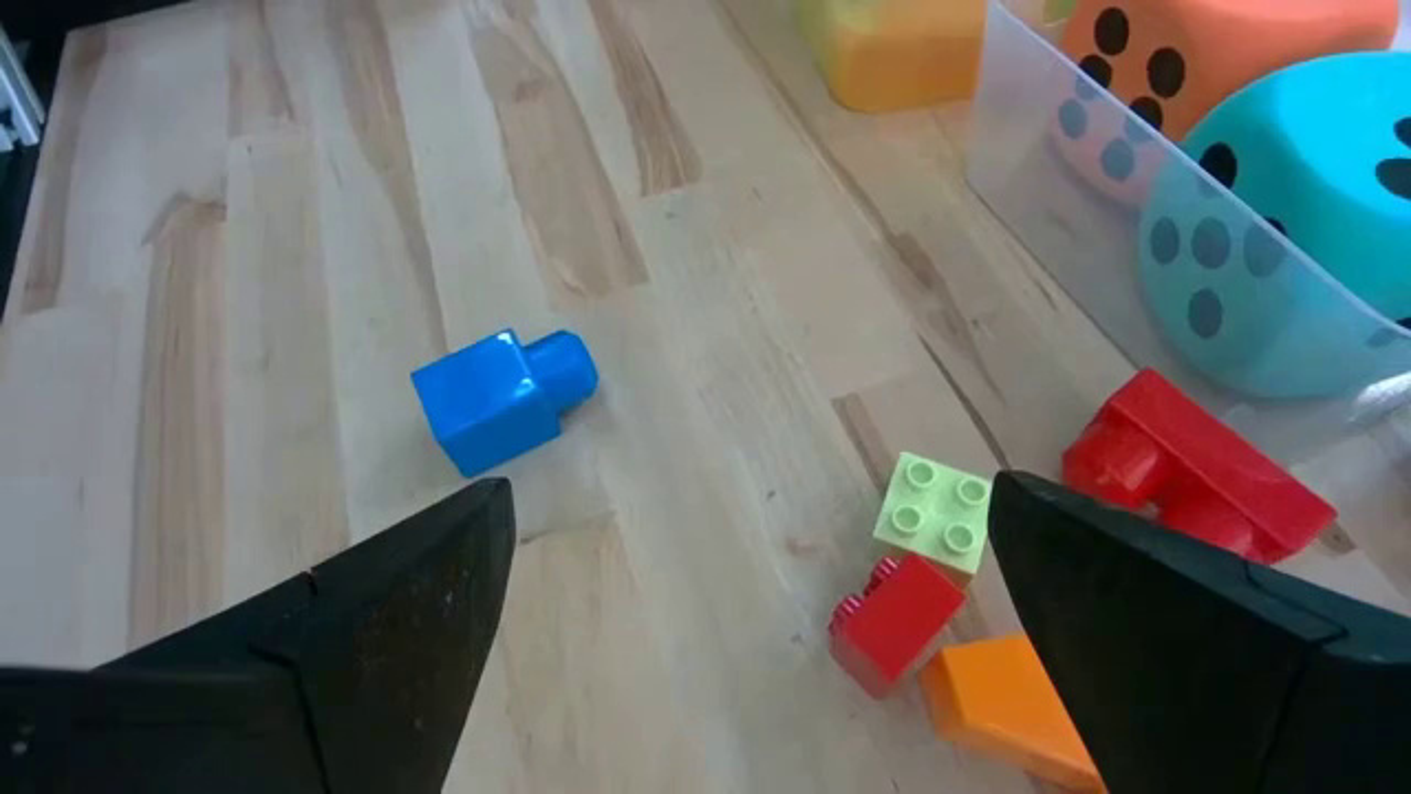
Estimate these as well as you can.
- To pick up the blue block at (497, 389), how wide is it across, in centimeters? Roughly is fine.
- 6 centimeters wide.
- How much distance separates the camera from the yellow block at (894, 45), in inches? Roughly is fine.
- That's 13 inches.
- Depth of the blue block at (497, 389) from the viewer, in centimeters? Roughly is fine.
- About 24 centimeters from the camera.
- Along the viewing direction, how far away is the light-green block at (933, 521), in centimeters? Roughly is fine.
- Depth: 22 centimeters.
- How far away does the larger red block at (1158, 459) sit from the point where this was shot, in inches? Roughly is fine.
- Looks like 9 inches.
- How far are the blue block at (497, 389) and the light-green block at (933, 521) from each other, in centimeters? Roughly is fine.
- Looks like 15 centimeters.
